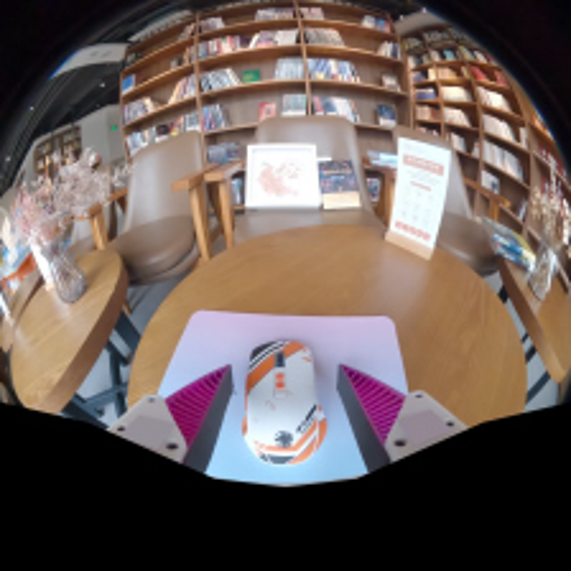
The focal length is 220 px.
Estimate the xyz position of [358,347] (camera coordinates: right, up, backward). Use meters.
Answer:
(0.081, -0.071, -0.233)

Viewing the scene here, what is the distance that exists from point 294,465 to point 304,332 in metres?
0.151

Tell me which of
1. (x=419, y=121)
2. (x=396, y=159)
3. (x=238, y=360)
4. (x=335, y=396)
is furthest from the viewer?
(x=419, y=121)

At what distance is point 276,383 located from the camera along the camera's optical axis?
17.0 cm

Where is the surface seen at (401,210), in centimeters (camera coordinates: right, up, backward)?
(22.4, 14.4, -37.4)

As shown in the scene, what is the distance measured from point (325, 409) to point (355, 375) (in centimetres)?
7.7

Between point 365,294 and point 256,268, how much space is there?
17.6cm

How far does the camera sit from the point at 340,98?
1.334m

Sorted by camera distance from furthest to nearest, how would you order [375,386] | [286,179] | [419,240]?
[286,179]
[419,240]
[375,386]

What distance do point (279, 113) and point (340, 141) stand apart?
1.145m

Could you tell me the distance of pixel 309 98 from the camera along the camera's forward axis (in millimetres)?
1224

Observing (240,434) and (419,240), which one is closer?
(240,434)

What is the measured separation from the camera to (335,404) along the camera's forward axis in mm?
186

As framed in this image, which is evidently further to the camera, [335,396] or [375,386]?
[335,396]

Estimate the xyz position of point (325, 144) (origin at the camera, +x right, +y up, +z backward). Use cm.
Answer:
(16.6, 59.5, -79.9)

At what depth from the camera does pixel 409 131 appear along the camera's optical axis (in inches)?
29.10

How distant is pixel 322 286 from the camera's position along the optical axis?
1.048 feet

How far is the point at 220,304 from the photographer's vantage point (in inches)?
11.87

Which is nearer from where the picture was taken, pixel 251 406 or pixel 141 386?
pixel 251 406

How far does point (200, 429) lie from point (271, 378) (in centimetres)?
9.9

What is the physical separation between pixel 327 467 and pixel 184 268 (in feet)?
2.380

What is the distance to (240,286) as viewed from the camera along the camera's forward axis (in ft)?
1.078

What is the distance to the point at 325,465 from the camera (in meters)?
0.139
